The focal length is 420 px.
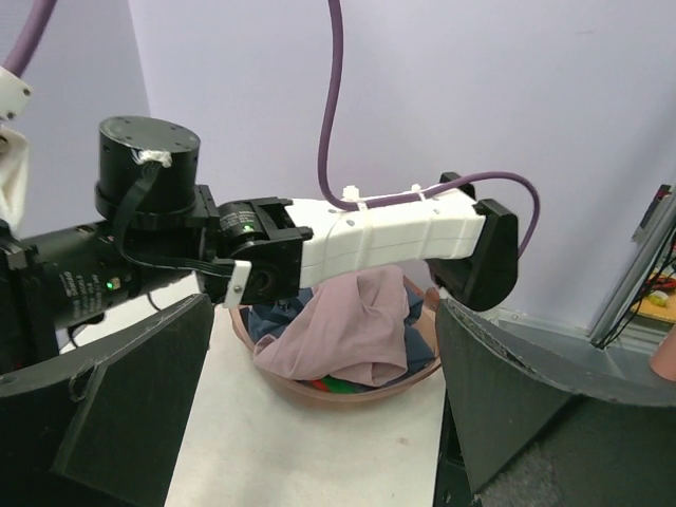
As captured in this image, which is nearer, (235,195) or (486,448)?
(486,448)

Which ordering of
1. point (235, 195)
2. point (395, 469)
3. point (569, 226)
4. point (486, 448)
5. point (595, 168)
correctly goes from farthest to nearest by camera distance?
point (235, 195) → point (569, 226) → point (595, 168) → point (395, 469) → point (486, 448)

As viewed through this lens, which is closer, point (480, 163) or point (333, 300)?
point (333, 300)

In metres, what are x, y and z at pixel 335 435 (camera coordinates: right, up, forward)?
(-0.001, -0.286, 0.667)

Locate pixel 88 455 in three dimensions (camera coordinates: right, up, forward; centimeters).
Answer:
(-4.6, -3.7, 7.7)

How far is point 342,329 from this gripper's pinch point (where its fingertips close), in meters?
0.480

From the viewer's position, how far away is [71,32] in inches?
26.64

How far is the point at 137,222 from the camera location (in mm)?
245

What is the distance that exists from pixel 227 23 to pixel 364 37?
0.848 ft

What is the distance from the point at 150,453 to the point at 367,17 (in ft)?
2.445

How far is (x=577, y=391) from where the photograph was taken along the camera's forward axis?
6.7cm

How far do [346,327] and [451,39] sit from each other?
1.623ft

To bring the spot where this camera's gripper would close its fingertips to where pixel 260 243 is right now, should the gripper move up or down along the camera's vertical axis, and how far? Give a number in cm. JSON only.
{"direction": "up", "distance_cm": 2.7}

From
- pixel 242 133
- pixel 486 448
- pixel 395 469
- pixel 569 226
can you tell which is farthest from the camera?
pixel 242 133

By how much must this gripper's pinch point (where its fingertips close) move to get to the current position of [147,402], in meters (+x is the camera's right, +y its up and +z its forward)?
(-0.041, -0.018, -0.049)

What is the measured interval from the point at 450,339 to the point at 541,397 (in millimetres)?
57

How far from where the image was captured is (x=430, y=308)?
78.3 centimetres

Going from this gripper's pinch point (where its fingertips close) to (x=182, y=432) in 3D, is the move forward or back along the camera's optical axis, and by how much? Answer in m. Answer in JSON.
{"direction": "back", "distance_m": 0.026}

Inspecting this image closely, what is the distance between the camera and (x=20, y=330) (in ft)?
0.676

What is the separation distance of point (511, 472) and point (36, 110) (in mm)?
816

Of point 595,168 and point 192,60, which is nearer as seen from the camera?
point 595,168

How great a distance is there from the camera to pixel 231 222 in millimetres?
306

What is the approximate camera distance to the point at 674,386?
2.563ft

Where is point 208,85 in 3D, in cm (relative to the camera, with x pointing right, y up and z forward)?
(-25.7, 35.0, 83.3)

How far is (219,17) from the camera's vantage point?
0.752 m

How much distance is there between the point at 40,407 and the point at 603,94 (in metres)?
0.812

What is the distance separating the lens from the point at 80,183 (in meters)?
0.770
